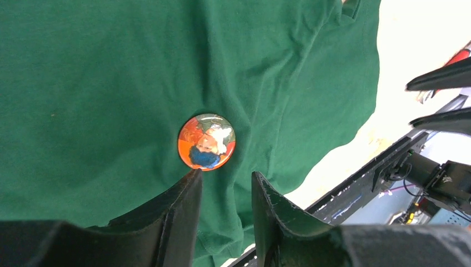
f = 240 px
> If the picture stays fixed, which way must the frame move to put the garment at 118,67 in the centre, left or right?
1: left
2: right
1
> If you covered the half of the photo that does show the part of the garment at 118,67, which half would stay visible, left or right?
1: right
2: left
1
